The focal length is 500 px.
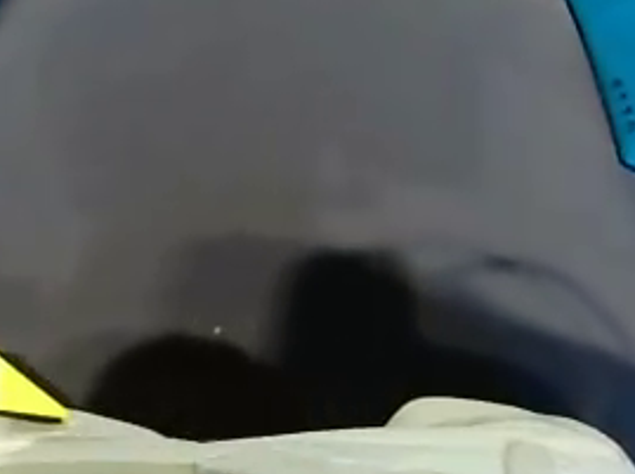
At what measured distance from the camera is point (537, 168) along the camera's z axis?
0.899ft

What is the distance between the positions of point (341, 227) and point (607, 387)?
0.180m

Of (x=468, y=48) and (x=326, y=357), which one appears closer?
(x=326, y=357)

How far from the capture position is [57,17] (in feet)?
0.689

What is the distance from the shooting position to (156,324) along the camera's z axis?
0.177m

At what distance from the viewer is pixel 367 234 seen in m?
0.219

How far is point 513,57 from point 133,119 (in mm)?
242

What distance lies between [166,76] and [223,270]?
0.319ft

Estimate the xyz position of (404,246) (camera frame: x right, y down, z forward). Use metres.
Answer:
(0.039, 0.004, 0.223)

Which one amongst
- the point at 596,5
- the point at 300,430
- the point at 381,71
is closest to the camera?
the point at 300,430

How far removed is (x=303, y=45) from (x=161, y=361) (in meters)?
0.170

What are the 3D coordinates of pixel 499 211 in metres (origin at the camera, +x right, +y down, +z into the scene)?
(0.095, -0.017, 0.251)

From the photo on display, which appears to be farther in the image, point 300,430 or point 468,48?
point 468,48

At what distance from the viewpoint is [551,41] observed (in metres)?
0.335

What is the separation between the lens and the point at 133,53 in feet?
0.704

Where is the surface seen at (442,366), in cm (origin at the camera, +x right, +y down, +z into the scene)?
(5.6, 5.6, 20.9)

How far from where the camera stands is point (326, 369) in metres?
0.192

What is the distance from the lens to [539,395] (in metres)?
0.223

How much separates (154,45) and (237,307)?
0.440 ft

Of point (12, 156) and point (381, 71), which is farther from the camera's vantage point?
point (381, 71)

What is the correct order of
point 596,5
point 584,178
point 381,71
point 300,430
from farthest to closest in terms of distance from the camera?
1. point 596,5
2. point 584,178
3. point 381,71
4. point 300,430

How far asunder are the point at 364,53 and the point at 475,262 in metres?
0.126

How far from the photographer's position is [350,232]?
216mm
